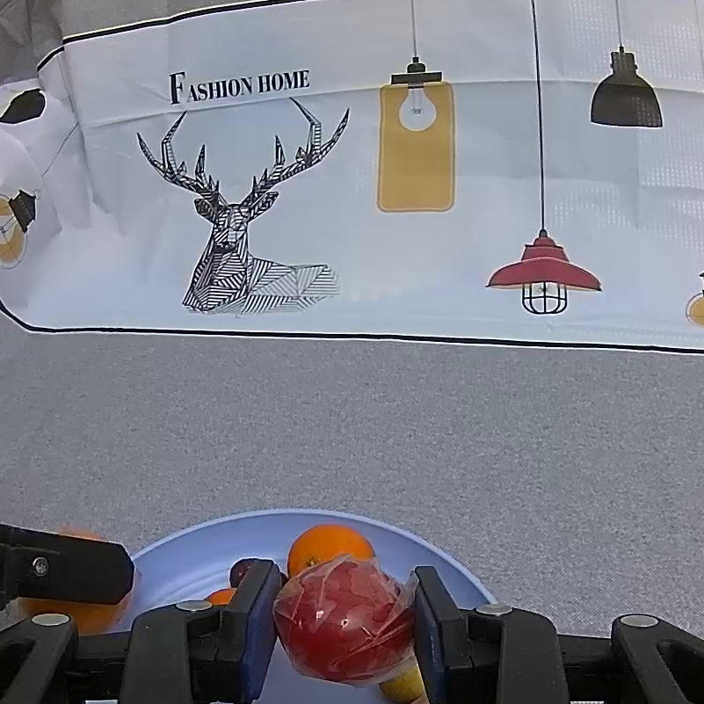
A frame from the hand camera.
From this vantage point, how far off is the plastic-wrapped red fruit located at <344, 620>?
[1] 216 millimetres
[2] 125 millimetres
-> [2] 125 millimetres
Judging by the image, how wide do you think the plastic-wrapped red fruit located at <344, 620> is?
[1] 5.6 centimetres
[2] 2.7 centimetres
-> [2] 2.7 centimetres
